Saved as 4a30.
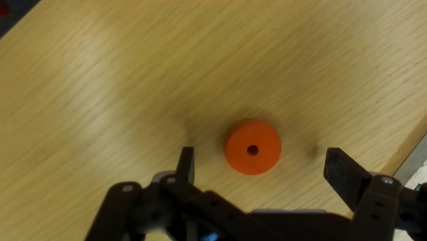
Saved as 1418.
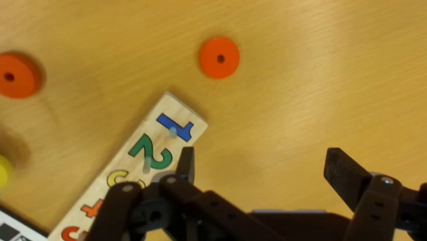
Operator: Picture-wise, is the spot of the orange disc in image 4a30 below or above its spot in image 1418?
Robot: Below.
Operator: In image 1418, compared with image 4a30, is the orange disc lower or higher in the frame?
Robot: Higher.
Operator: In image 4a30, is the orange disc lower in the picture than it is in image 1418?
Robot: Yes.
